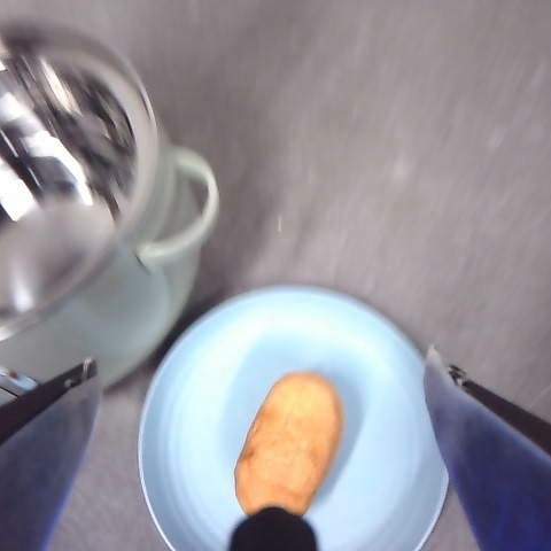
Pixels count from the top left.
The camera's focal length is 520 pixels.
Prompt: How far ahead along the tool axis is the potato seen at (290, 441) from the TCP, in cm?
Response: 12.8 centimeters ahead.

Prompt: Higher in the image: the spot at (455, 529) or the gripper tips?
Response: The gripper tips are higher in the image.

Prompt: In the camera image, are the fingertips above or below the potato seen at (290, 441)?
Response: In the camera image, the fingertips are above the potato seen at (290, 441).

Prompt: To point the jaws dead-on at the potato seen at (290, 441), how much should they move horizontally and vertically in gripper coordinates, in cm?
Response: Move the gripper 1.5 centimeters to the right and 12.6 centimeters down.

